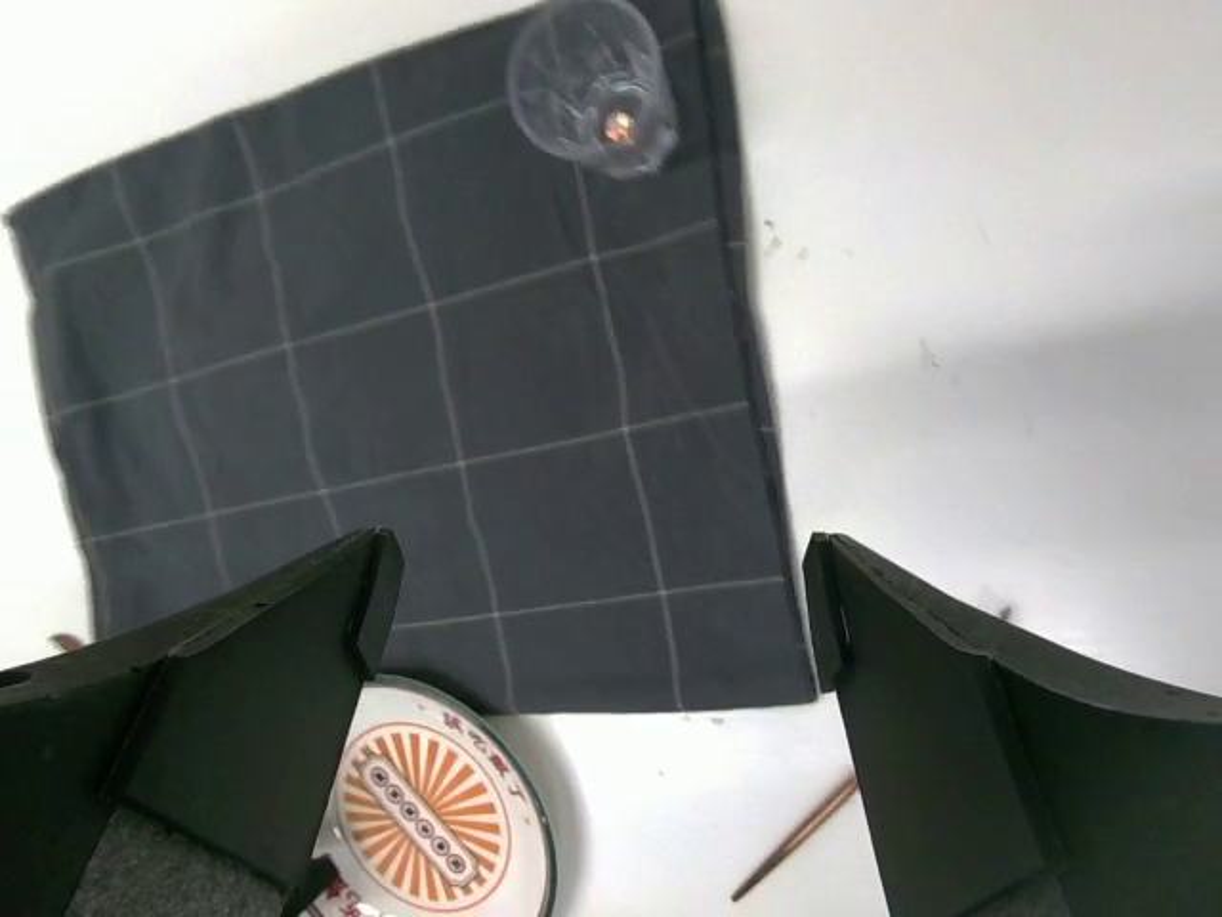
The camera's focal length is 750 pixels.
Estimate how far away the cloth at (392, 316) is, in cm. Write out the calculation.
True span: about 35.1 cm
Endpoints: (359, 65), (443, 688)
Span in the image = sqrt((443 - 359)^2 + (688 - 65)^2) = 629 px
Distance = focal length * true span / span in the image = 750 * 35.1 / 629 = 41.9 cm
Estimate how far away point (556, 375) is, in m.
0.39
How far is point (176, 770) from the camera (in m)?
0.08
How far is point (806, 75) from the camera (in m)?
0.34
